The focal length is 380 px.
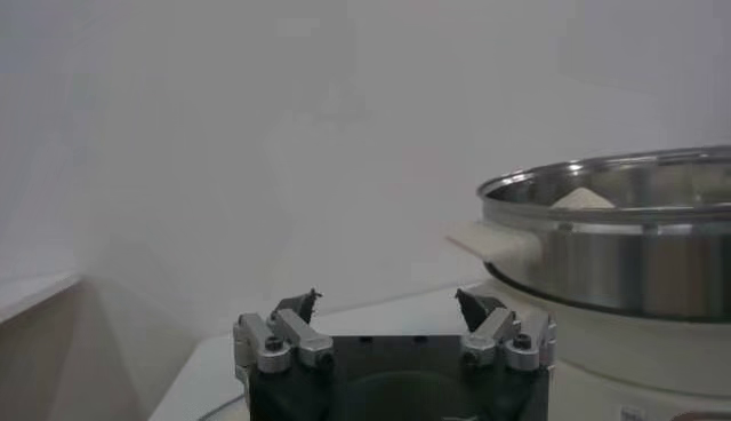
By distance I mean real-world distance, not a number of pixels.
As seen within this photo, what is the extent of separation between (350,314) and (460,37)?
0.508 metres

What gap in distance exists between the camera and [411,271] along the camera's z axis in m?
0.696

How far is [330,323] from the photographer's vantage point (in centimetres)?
63.8

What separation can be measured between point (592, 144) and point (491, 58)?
0.837ft

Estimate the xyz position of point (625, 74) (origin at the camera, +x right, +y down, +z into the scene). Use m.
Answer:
(0.470, -0.249, 0.677)

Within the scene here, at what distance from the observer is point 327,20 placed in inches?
23.52

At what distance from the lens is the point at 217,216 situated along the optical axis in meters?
0.642

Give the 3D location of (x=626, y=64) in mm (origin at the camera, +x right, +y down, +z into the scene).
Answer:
(470, -266, 674)

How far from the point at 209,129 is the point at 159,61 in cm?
12.6

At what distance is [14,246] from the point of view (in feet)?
2.032

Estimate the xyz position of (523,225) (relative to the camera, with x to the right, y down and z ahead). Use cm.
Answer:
(12.1, 1.1, 29.0)

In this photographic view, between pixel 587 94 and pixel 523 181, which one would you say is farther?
pixel 587 94

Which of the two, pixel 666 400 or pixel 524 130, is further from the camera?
pixel 524 130

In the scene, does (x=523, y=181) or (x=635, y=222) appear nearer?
(x=635, y=222)

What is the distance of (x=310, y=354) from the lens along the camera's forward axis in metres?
0.155

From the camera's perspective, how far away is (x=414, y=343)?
0.172 m

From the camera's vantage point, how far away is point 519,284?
309 millimetres

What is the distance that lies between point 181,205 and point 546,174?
0.561 m

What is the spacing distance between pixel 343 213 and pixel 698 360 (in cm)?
50.6

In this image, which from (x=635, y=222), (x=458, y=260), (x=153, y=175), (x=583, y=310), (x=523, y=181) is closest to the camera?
(x=635, y=222)

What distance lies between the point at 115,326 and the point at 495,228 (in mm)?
682

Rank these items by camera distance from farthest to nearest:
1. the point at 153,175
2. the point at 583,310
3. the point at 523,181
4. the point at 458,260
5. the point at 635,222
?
the point at 458,260
the point at 153,175
the point at 523,181
the point at 583,310
the point at 635,222

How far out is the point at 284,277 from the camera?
67.4 cm
